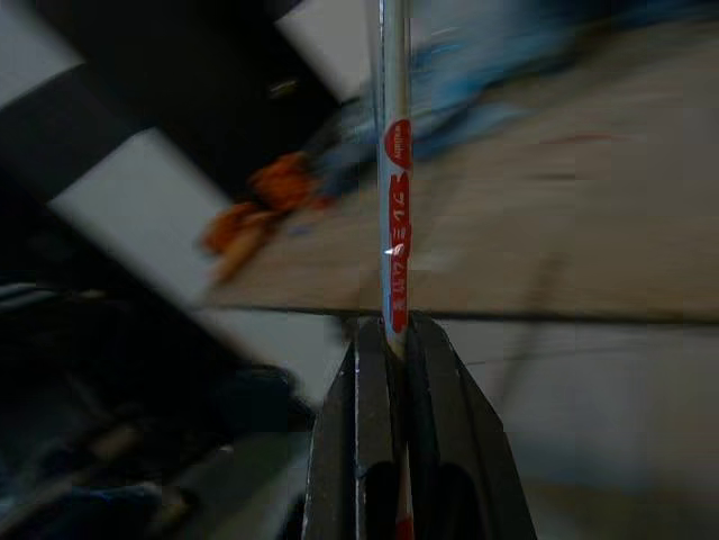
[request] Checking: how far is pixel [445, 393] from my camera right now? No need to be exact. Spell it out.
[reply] seventy-six millimetres
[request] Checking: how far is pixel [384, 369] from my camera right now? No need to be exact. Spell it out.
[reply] eighty-two millimetres
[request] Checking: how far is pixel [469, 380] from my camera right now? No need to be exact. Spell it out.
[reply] eighty-two millimetres
